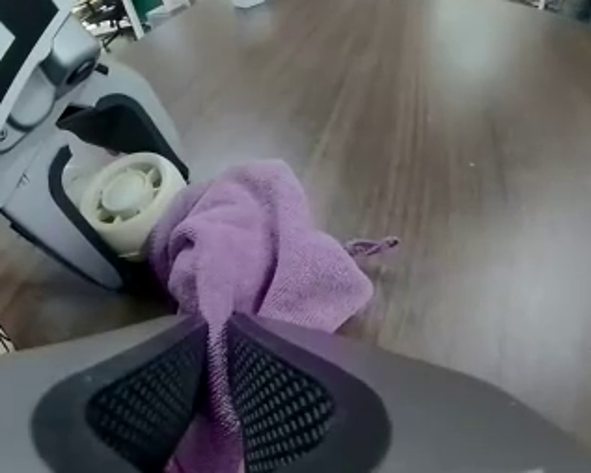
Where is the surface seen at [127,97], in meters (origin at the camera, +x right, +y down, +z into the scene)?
(-0.100, -0.083, 0.135)

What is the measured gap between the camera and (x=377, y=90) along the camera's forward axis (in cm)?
26.2

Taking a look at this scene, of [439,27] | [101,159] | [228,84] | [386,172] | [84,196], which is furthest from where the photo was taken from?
[439,27]

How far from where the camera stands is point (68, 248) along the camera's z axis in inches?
4.65

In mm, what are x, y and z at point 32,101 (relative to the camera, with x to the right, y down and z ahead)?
(-107, -53, 74)

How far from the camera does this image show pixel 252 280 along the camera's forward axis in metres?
0.122

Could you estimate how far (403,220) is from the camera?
184 mm

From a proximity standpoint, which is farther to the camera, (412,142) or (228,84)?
(228,84)

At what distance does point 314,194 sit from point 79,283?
180 mm

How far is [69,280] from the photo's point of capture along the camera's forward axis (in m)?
0.165

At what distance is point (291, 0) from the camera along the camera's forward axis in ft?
1.494

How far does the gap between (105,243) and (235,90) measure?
0.225 meters

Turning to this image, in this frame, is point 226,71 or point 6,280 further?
point 226,71

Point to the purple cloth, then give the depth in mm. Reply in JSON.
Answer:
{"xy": [250, 244], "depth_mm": 124}

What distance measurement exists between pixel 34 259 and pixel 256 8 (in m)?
0.580

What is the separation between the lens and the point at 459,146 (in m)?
0.216

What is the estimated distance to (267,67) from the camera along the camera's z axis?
0.992 feet

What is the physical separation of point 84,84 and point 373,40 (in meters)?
0.362
